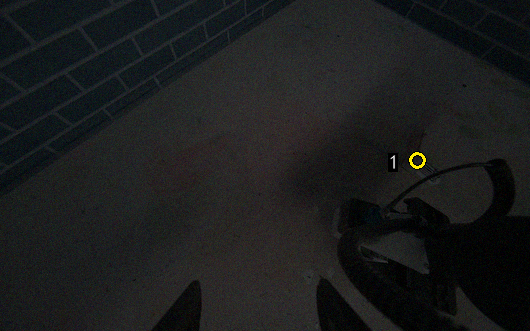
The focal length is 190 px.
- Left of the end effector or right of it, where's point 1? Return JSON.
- {"answer": "right"}
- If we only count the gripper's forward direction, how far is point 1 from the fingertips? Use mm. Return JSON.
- {"answer_mm": 239}
